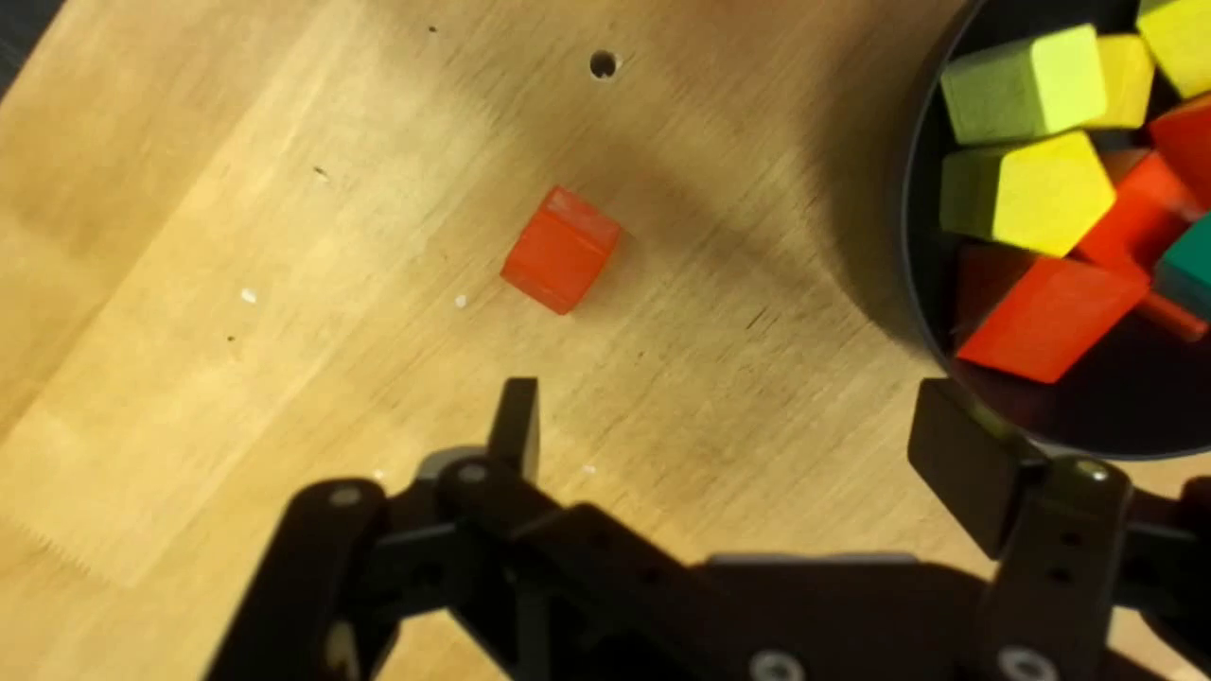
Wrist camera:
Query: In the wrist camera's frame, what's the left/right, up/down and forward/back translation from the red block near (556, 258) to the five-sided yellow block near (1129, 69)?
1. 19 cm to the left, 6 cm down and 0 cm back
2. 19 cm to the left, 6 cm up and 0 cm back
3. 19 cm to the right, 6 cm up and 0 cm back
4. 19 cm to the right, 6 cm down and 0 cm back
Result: 3
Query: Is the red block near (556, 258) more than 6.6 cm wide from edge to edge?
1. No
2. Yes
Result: 1
